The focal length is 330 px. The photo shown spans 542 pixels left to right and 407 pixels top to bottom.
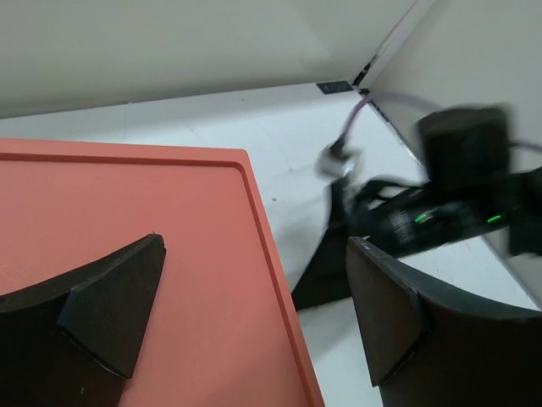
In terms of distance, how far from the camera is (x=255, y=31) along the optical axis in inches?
19.78

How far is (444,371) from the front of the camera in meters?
0.07

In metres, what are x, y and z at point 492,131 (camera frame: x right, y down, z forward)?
(0.170, -0.057, 0.246)

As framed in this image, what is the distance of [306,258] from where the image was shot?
1.489 ft

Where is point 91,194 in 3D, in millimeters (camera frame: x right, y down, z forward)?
(-78, -5, 149)

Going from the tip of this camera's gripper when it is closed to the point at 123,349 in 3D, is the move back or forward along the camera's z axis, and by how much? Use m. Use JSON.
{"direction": "back", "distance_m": 0.040}

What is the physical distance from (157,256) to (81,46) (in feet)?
1.16

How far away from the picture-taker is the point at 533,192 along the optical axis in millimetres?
257

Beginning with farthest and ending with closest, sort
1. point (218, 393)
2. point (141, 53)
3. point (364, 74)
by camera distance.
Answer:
point (364, 74)
point (141, 53)
point (218, 393)

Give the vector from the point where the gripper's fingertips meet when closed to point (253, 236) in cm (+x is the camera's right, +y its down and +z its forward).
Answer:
(0.0, -0.1, 2.8)

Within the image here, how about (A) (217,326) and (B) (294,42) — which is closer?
(A) (217,326)

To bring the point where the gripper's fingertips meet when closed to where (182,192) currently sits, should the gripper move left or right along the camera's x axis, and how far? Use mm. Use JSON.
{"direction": "left", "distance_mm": 37}

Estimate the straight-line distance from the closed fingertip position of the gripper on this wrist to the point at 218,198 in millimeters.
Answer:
41

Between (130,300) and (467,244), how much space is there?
2.202ft

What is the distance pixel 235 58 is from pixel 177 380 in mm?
502

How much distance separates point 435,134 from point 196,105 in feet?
1.20

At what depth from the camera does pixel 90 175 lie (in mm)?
152

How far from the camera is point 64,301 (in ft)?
0.26

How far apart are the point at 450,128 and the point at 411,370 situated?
0.744 feet

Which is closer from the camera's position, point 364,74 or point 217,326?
point 217,326

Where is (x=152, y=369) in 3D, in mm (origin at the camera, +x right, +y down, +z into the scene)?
(-42, 62, 125)

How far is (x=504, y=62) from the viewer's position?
0.63m

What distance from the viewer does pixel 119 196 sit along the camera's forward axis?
0.507 ft

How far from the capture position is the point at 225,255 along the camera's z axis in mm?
165

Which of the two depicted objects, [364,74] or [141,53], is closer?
[141,53]

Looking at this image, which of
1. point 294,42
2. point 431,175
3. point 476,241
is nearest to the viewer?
point 431,175

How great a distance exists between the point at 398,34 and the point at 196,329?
78.4 centimetres
